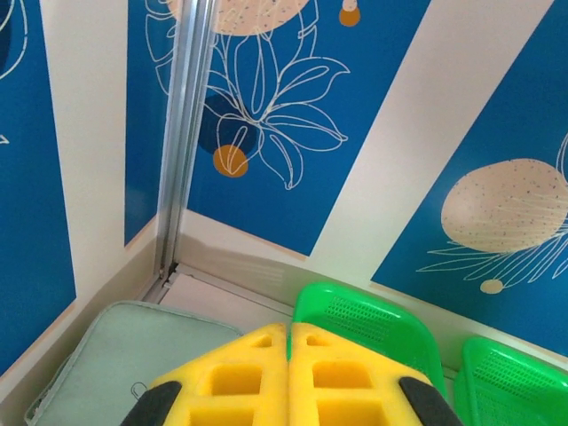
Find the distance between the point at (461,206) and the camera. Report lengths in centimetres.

The point at (461,206) sits about 53.8 cm away.

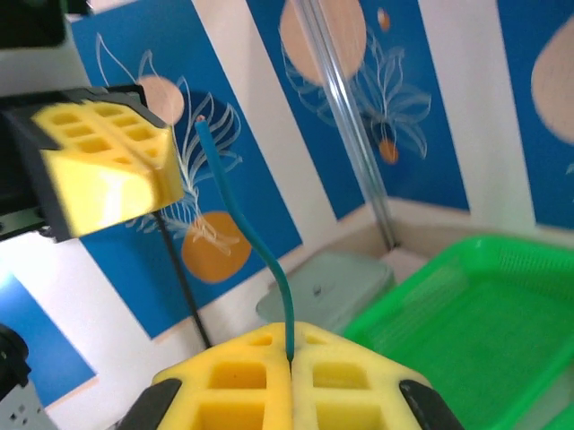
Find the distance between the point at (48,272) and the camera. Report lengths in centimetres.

The point at (48,272) sits about 66.4 cm away.

